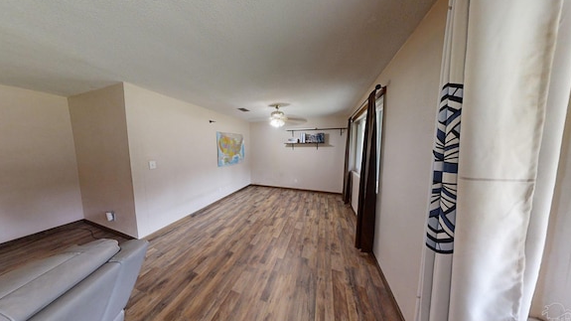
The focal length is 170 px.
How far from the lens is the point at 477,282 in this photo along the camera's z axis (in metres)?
0.58

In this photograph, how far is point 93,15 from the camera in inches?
40.2

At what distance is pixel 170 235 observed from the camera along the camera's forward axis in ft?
8.37

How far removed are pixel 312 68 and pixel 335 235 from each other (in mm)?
2272

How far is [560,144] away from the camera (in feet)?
1.79

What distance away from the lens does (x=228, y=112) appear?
3.85 m

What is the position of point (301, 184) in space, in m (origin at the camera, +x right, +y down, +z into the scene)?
(0.40, 0.64, 4.72)

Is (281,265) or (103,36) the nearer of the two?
(103,36)

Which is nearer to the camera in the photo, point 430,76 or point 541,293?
point 541,293

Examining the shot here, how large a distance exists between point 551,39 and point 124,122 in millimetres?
3304

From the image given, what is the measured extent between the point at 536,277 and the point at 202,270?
2.28 metres

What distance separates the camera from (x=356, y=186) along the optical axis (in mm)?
3365

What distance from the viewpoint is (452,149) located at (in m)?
0.66

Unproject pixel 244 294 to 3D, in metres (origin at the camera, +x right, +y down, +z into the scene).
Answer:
(-0.38, 1.22, 1.59)

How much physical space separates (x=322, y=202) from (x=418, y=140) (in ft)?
9.62

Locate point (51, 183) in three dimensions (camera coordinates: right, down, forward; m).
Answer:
(-3.68, 0.35, 2.57)

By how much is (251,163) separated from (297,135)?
1.62 meters

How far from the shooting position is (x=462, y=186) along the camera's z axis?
0.59 metres

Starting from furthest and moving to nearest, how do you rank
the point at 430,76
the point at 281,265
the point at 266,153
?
the point at 266,153 > the point at 281,265 > the point at 430,76

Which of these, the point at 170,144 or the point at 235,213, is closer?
the point at 170,144

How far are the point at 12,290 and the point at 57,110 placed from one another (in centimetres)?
346

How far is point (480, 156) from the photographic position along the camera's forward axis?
0.55 meters

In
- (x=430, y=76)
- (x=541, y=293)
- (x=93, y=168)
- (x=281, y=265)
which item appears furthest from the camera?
(x=93, y=168)
